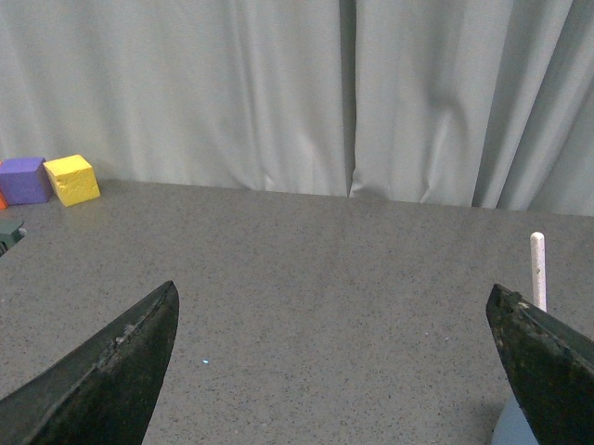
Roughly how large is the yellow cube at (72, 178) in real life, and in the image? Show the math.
Real size ≈ 8.3 cm
Endpoints: (65, 156), (80, 203)
Size in the image = sqrt((80 - 65)^2 + (203 - 156)^2) = 49 px
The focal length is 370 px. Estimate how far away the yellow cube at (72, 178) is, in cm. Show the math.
Depth = focal length * real size / size in the image = 370 * 8.3 / 49 = 62.7 cm
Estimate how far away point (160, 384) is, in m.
0.088
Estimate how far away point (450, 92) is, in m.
0.571
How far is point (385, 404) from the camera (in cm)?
35.8
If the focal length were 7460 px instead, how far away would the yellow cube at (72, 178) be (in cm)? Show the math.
Depth = focal length * real size / size in the image = 7460 * 8.3 / 49 = 1263.6 cm
